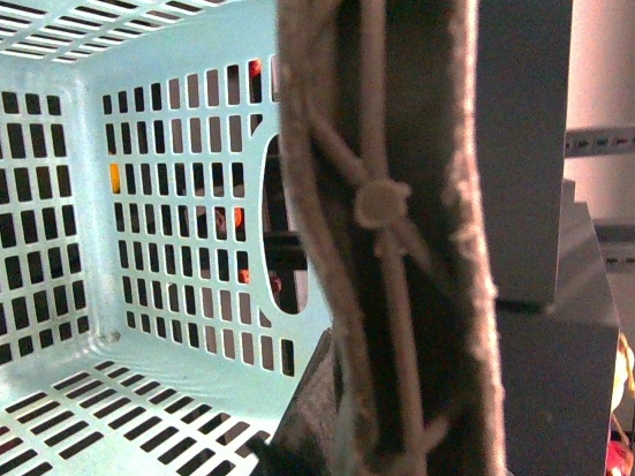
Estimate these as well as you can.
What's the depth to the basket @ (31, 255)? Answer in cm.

29.7

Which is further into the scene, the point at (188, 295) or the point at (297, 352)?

point at (188, 295)

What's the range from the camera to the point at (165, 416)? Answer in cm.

27.2

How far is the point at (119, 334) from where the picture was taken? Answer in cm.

34.8

